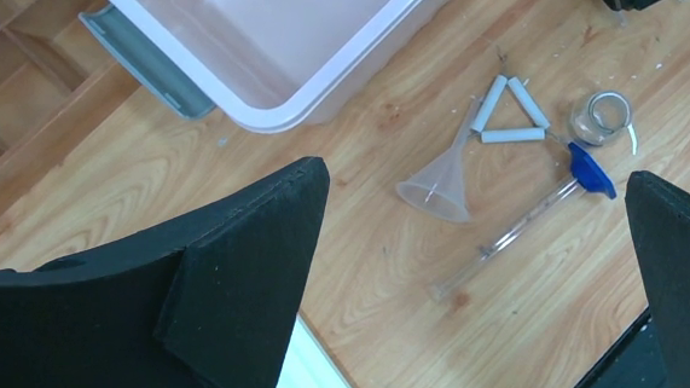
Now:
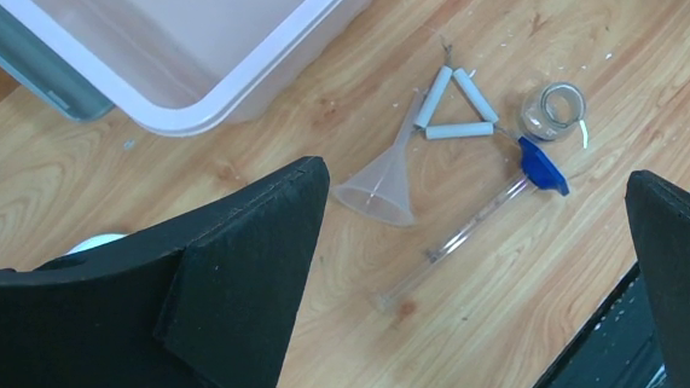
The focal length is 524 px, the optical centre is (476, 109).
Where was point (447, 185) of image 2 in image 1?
[500, 186]
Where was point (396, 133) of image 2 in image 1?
[454, 136]
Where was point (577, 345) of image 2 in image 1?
[623, 344]
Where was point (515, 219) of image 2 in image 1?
[564, 220]
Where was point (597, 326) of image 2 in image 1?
[643, 328]
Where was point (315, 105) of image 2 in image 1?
[381, 110]
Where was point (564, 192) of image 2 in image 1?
[612, 196]
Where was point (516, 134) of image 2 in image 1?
[566, 140]
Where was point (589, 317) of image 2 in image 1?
[635, 318]
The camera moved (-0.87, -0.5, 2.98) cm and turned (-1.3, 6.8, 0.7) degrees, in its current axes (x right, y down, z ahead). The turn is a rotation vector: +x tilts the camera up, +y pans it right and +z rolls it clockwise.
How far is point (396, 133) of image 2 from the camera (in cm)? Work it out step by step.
Match in image 1: (454, 136)
Lens distortion: small
Without the rotation = (454, 136) rotated by (1.3, -6.8, -0.7) degrees = (391, 125)
Parallax in y = 125 − 133 = -8 px, too small to triangulate
Estimated depth ≈ 42.9 cm
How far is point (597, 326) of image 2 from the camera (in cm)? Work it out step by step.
Match in image 1: (643, 328)
Lens distortion: small
Without the rotation = (643, 328) rotated by (1.3, -6.8, -0.7) degrees = (578, 306)
Parallax in y = 306 − 326 = -20 px
Pixels from centre = 306 − 109 = 197 px
Depth = (focal length × move down − pixels from centre × move ahead) ÷ parallax = (524 × (-0.5) − 197 × 2.98) ÷ (-20) = (-262 − 587.06) ÷ (-20) = -849.06 ÷ (-20) = 42.5 cm
